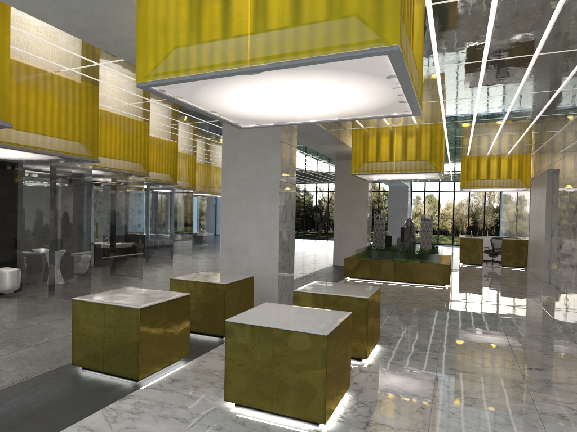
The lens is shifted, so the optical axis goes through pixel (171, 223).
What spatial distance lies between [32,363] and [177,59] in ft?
17.5

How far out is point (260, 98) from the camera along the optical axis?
6.74 m

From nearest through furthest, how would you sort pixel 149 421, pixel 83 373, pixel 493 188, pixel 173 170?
pixel 149 421, pixel 83 373, pixel 173 170, pixel 493 188

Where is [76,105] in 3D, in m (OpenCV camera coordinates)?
(-2.42, -3.02, 12.29)

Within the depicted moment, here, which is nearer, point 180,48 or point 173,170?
point 180,48

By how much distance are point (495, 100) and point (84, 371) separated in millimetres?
13594

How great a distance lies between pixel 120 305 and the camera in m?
7.06

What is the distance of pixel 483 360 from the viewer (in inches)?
337

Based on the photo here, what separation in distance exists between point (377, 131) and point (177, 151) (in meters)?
8.93

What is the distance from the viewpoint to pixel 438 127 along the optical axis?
17115 millimetres

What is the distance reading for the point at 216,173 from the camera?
34016 mm

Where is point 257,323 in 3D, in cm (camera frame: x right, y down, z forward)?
(107, 126, 604)

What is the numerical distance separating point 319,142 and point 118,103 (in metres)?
8.21

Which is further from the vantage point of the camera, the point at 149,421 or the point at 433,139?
the point at 433,139

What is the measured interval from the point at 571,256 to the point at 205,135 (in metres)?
13.6

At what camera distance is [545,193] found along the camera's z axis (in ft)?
64.6

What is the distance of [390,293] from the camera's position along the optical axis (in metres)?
15.9

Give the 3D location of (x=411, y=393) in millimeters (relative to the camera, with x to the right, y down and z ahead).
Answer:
(3414, 2437, 6876)

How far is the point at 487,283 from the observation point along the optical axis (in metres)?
18.7

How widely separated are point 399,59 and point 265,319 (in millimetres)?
3409

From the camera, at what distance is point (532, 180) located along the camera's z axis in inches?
915

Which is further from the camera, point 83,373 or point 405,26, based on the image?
point 83,373

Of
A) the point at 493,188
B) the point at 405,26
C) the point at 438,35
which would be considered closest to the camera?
the point at 405,26
